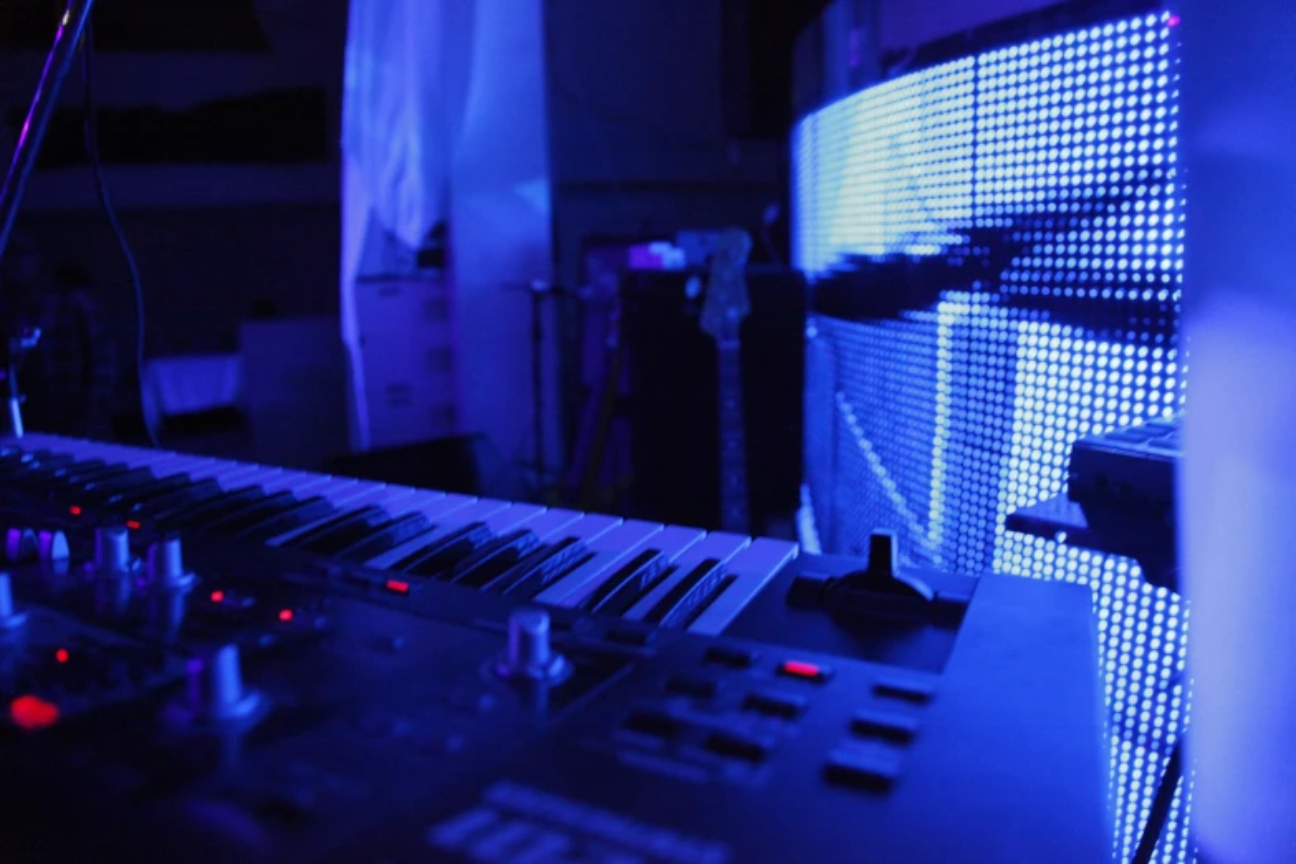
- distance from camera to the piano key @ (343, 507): 982 millimeters
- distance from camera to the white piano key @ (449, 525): 934 millimeters
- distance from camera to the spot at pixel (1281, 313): 754 millimeters
